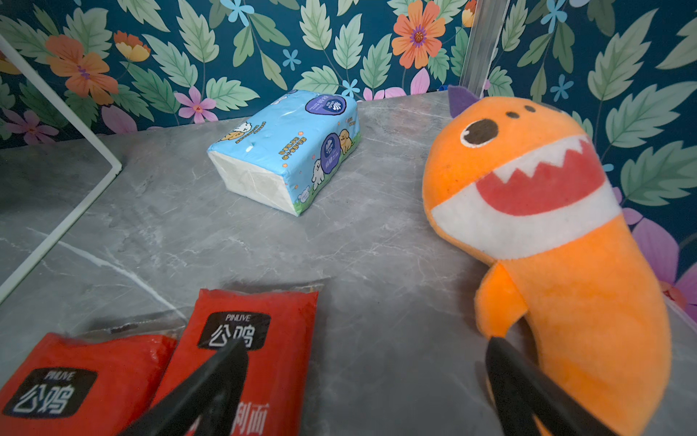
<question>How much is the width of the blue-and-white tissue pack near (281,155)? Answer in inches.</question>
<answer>4.1 inches</answer>
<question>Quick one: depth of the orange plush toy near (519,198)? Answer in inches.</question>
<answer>5.6 inches</answer>
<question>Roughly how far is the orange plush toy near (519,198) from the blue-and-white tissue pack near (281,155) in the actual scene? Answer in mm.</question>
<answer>182 millimeters</answer>
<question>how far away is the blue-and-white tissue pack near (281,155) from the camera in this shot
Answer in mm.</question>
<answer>214 millimeters</answer>
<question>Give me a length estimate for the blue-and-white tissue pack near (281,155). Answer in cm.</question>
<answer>15.7 centimeters</answer>
